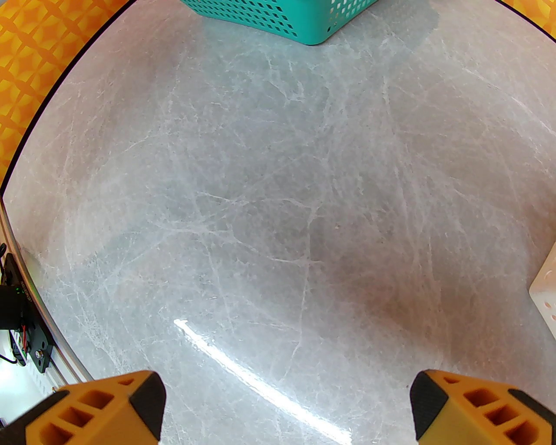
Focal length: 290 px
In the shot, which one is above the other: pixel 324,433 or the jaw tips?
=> the jaw tips
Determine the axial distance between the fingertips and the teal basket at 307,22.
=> 193 millimetres
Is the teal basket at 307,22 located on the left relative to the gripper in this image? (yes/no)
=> no
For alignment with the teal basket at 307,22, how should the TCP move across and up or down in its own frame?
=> right by 19 millimetres, up by 158 millimetres
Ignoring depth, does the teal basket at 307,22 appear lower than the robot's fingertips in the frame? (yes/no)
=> no
